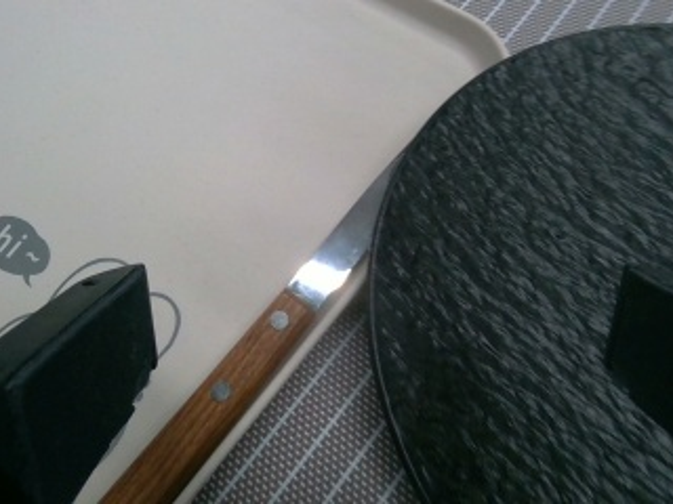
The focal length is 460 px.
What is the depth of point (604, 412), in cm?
13.0
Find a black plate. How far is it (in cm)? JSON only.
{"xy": [592, 164], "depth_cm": 15.6}
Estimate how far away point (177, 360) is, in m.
0.153
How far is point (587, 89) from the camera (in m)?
0.162
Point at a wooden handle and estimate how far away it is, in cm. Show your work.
Pixel: (165, 467)
Endpoints: (194, 394), (233, 427)
Apparent size = √((233 − 194)² + (427 − 394)²) = 51 px
Real size ≈ 1.5 cm
Depth = focal length × real size / apparent size = 460 × 1.5 / 51 = 13.5 cm
